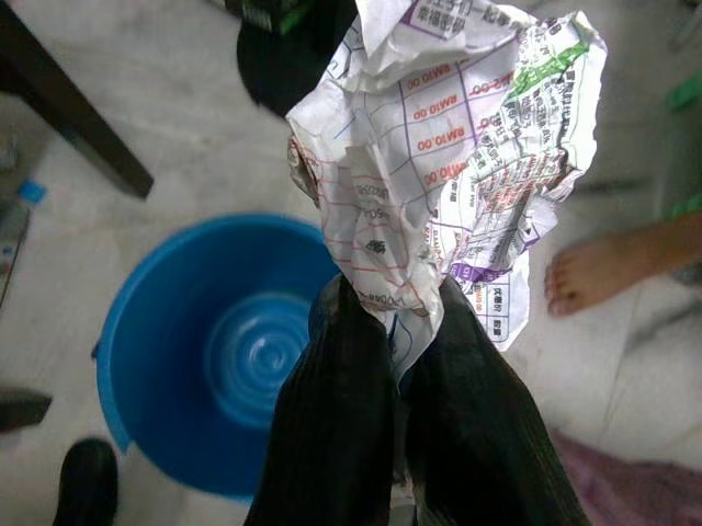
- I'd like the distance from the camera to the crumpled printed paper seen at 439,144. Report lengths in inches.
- Maybe 2.4 in.
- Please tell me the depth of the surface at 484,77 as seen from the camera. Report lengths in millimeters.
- Maybe 60 mm.
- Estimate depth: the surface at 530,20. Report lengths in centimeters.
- Its depth is about 6.4 cm.
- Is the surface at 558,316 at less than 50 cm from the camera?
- No.
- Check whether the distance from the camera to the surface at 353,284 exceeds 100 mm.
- No.
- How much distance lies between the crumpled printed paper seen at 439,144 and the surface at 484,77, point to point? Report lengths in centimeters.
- Around 1.1 cm, point to point.
